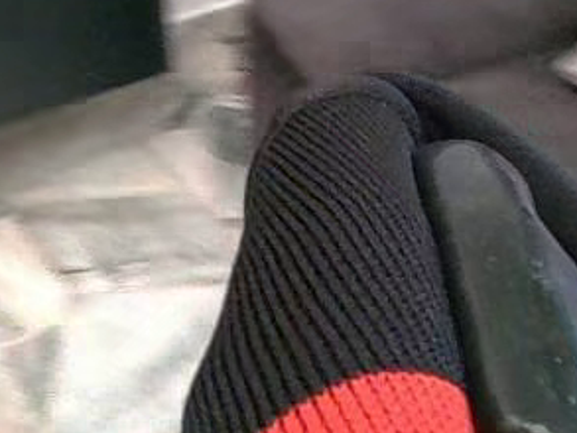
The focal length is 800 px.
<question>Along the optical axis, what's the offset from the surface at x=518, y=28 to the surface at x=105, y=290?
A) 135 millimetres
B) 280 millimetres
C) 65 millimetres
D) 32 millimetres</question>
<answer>B) 280 millimetres</answer>
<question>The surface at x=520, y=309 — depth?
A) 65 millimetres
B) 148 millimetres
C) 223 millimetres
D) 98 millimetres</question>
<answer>A) 65 millimetres</answer>
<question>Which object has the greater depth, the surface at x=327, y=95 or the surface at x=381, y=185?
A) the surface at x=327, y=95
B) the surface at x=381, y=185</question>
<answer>A) the surface at x=327, y=95</answer>
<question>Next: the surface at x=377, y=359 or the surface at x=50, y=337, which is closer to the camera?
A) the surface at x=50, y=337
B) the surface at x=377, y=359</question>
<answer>B) the surface at x=377, y=359</answer>
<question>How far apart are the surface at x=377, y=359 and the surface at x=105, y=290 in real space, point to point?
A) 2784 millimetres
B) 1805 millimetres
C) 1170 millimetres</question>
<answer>C) 1170 millimetres</answer>
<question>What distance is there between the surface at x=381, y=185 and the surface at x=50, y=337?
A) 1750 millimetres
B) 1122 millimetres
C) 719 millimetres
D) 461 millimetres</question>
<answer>B) 1122 millimetres</answer>
